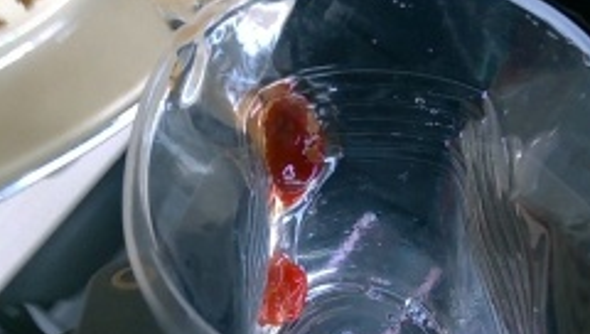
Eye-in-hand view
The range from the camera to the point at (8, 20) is 267 millimetres.
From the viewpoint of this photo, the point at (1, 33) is 269 millimetres away.
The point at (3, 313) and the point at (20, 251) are 107 millimetres apart.
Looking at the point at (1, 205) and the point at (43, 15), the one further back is the point at (1, 205).
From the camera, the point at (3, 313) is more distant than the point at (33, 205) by 106 millimetres.
